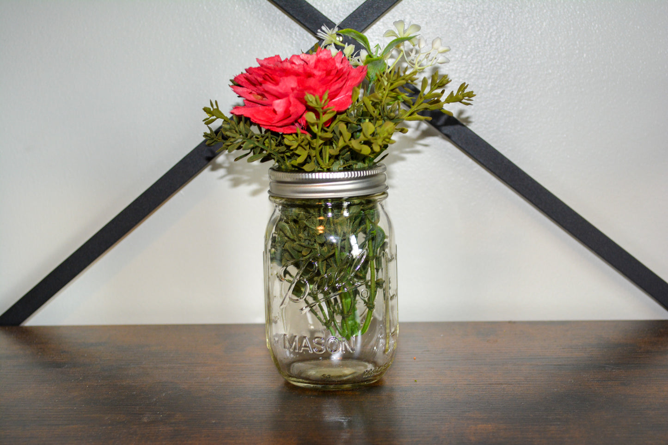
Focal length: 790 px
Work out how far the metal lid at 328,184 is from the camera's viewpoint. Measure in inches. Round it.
18 inches
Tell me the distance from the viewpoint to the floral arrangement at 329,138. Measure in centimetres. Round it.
46 centimetres
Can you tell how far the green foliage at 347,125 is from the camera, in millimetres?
465 millimetres
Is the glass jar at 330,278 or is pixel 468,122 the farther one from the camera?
pixel 468,122
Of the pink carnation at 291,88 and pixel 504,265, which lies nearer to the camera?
the pink carnation at 291,88
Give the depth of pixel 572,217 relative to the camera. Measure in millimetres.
585 millimetres
